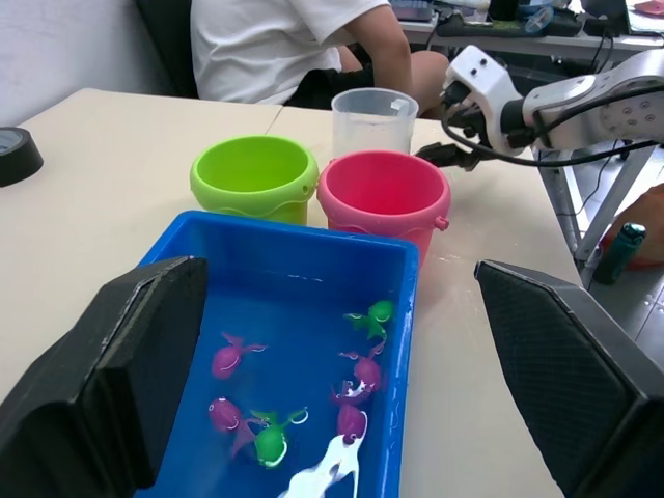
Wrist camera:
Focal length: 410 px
What is the true 3D distance from pixel 491,140 to pixel 111,45 (cm)? Roughly is fine. Leave out the unit. 81
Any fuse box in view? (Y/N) N
At which pixel can you see a pink bucket, and how far away, in cm? If it isn't there, say "absent". 383,196, 42 cm
Checking: how far is pixel 466,142 from my camera right now (cm)? Roughly is fine. Leave out the unit. 46
